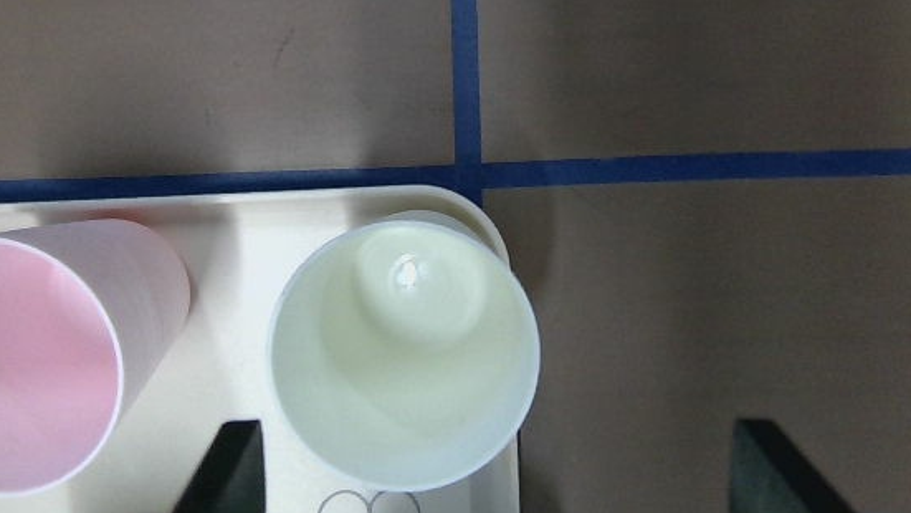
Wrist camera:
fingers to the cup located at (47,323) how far Right now, the cup located at (47,323) is 19.7 cm from the gripper tips.
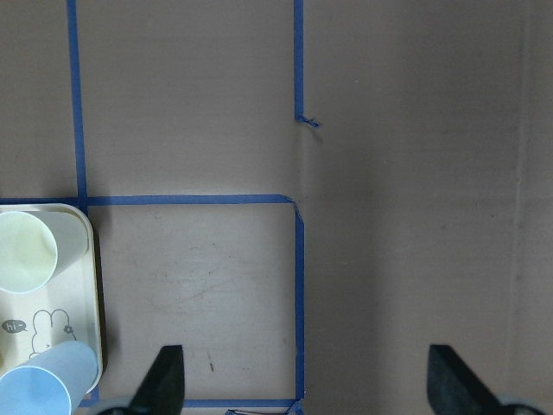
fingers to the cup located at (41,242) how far Right now, the cup located at (41,242) is 40.4 cm from the gripper tips.
